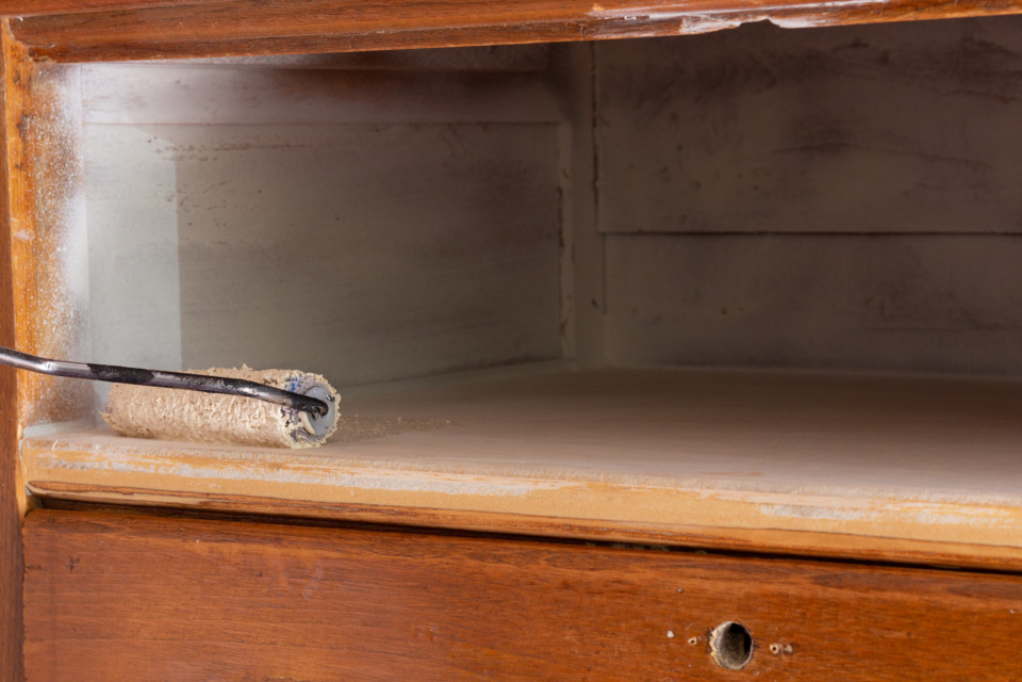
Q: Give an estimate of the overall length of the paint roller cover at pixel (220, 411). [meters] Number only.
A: 0.095
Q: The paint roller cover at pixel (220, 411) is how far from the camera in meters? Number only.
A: 0.815
